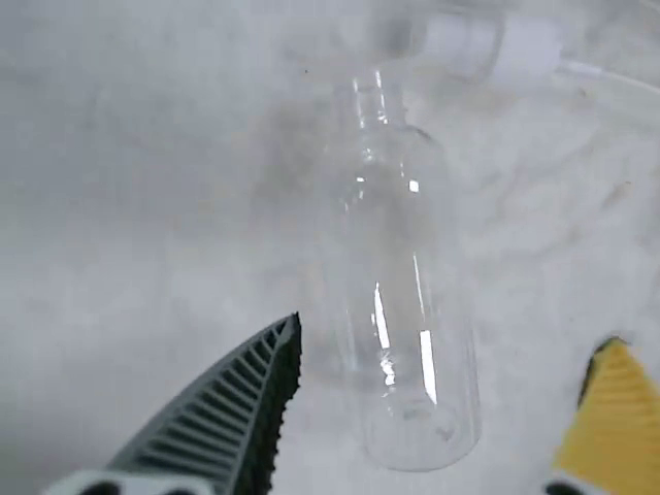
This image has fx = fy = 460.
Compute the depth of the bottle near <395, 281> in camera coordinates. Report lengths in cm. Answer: 16.6
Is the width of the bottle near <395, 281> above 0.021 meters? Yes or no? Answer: Yes.
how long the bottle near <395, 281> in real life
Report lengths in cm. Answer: 14.9
